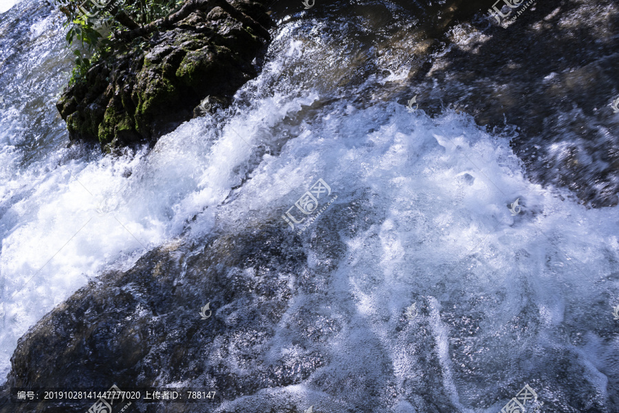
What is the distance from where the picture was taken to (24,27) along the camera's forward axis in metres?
10.4

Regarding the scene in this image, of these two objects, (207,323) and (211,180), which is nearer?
(207,323)

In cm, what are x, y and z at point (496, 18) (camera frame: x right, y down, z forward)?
(241, -242, 510)

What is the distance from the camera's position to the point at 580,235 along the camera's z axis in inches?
126

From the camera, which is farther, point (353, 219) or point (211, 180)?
point (211, 180)

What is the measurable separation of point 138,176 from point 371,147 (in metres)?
3.17

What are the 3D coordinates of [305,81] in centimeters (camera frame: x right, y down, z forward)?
(-5, -172, 544)

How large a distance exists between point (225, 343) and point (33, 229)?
12.7ft

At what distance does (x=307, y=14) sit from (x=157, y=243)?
4220 millimetres

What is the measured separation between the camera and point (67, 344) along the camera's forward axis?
379 cm

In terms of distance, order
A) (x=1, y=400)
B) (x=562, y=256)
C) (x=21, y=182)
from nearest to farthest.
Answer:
1. (x=562, y=256)
2. (x=1, y=400)
3. (x=21, y=182)

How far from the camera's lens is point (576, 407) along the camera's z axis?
2.55m

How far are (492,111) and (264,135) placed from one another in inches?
104

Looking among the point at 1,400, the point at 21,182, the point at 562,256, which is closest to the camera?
the point at 562,256

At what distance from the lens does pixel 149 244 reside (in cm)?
448

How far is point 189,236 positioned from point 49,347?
1664 millimetres

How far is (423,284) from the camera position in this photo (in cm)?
329

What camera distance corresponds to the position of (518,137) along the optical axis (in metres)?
3.94

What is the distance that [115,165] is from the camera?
5.84 metres

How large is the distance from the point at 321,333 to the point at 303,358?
0.79 feet

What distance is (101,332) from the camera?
12.3 ft

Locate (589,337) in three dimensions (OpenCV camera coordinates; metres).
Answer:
(1.95, 0.91, 2.75)

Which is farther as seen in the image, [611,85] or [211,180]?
[211,180]
